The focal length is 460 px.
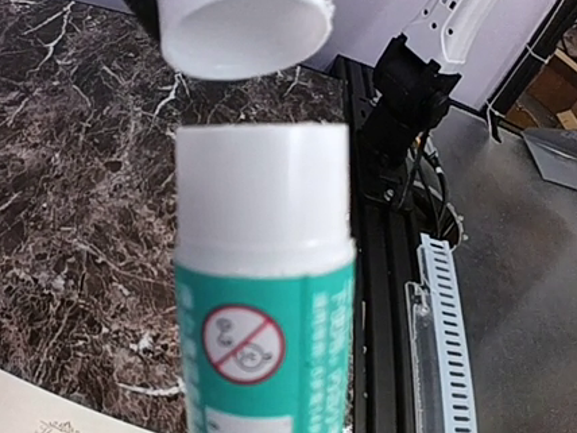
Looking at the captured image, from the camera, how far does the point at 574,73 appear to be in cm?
295.7

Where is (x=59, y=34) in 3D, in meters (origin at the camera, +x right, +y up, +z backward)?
(-0.287, 0.231, -0.506)

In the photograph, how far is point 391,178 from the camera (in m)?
0.525

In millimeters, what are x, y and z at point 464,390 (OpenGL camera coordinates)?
(164, -160, -387)

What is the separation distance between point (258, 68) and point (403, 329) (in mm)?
378

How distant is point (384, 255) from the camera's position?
46.0cm

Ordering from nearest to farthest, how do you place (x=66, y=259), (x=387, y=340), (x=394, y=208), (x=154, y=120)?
(x=66, y=259), (x=387, y=340), (x=154, y=120), (x=394, y=208)

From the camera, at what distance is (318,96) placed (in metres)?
0.606

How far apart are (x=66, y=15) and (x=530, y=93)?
3.553 meters

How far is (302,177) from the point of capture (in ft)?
0.164

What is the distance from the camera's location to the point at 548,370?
44.2 centimetres

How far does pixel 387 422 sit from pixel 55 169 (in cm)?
36.1

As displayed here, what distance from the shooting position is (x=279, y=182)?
0.162 feet

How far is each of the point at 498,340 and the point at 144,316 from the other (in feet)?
1.149

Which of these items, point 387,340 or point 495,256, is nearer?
point 387,340

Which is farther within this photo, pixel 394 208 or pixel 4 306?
pixel 394 208

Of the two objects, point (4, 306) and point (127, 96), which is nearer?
point (4, 306)

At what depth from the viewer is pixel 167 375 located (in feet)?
1.015

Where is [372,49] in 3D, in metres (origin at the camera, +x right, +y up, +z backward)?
(0.138, 0.268, -0.707)

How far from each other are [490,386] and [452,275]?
0.126 m

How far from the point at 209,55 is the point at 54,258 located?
0.324m

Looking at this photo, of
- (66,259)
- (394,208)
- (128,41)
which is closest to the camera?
(66,259)

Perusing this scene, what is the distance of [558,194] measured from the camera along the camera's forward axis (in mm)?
699
